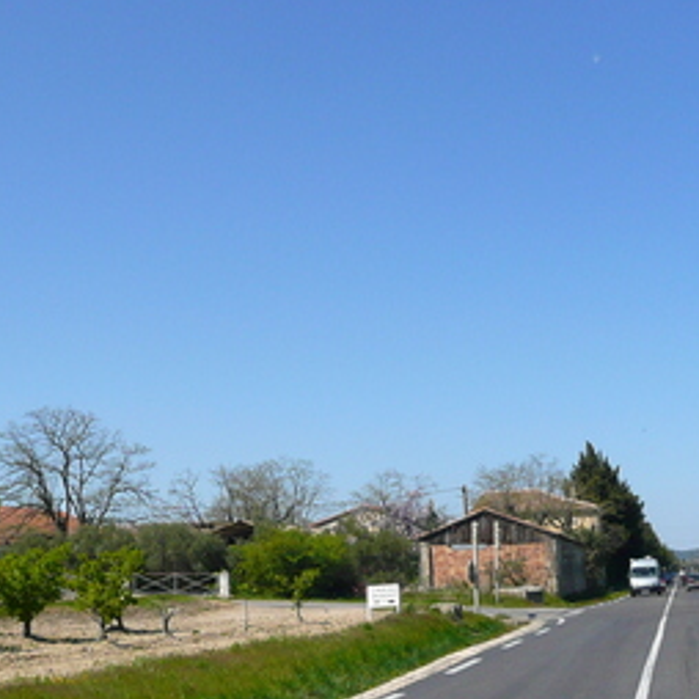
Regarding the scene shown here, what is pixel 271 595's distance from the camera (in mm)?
58430

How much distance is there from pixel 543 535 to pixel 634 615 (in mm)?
33406

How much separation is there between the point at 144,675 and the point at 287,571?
39.8 m

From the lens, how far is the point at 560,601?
234 feet

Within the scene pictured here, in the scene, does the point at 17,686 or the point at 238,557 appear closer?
the point at 17,686

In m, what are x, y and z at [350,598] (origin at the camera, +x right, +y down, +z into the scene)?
(0.07, 13.90, 65.01)

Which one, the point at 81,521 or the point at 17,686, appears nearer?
the point at 17,686

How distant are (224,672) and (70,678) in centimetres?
230

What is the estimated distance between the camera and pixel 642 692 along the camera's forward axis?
49.8ft

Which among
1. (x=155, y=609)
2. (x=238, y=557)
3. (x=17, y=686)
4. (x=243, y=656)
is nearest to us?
(x=17, y=686)

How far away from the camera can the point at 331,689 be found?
1621 centimetres

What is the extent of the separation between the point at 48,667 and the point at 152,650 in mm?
4415

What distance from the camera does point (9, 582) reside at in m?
30.7

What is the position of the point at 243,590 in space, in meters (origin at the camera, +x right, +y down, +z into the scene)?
(-5.38, 12.22, 59.12)

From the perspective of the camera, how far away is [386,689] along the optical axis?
17.1 metres

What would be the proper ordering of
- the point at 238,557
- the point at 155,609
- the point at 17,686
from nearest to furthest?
the point at 17,686 < the point at 155,609 < the point at 238,557

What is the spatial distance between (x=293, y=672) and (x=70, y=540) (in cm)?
4729

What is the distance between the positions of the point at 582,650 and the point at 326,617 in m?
18.2

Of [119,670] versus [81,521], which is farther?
[81,521]

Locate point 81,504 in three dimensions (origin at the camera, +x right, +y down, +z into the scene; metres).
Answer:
(-16.90, 9.83, 73.69)

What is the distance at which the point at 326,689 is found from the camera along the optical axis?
16131 millimetres

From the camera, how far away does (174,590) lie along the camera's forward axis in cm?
6169

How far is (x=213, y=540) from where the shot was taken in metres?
65.5
